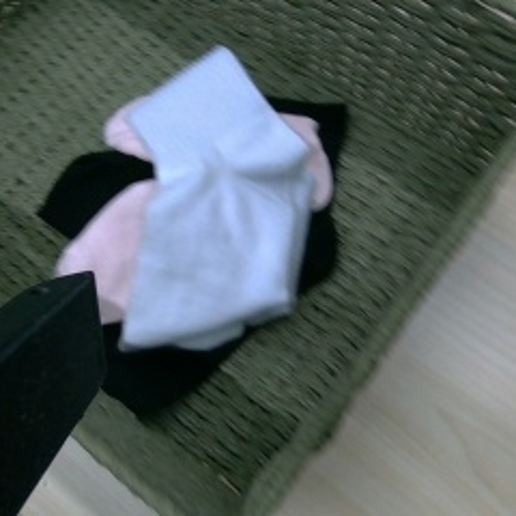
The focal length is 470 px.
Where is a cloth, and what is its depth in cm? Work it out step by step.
Pixel: (228, 207)
Edge pixels: (214, 346), (225, 47)
Size in pixels = sqrt((225 - 214)^2 + (346 - 47)^2) = 299 px
Physical size ≈ 17.2 cm
Depth = focal length * physical size / size in pixels = 470 * 17.2 / 299 = 27.0 cm
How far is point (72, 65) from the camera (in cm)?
35.8
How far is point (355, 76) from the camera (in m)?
0.317
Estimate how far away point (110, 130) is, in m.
0.324
